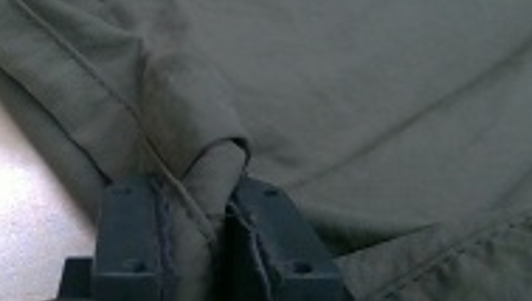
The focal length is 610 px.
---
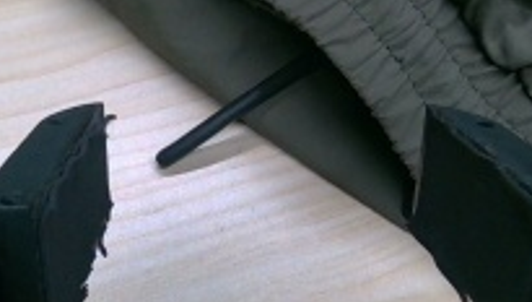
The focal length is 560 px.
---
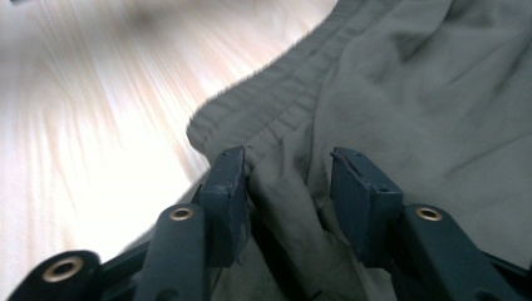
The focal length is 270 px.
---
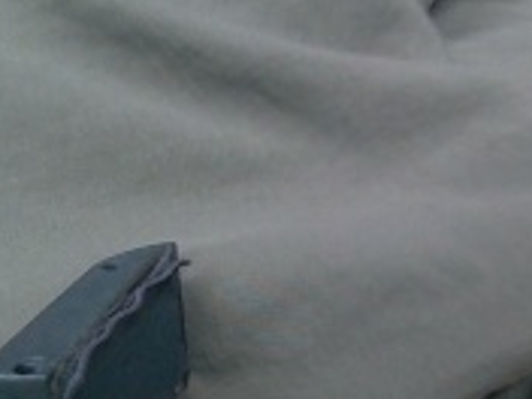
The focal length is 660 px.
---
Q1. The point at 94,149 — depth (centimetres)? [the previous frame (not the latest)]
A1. 16.3 cm

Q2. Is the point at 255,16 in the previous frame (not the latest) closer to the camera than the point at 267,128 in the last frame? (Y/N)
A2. N

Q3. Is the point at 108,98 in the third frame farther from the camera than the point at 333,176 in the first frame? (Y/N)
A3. Y

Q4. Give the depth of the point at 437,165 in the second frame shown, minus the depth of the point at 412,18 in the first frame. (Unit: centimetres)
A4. -10.0 cm

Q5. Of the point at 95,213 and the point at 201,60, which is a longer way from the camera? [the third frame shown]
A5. the point at 201,60

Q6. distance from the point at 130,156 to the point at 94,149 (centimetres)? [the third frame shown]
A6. 2.5 cm

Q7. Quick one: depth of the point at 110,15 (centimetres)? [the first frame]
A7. 14.5 cm

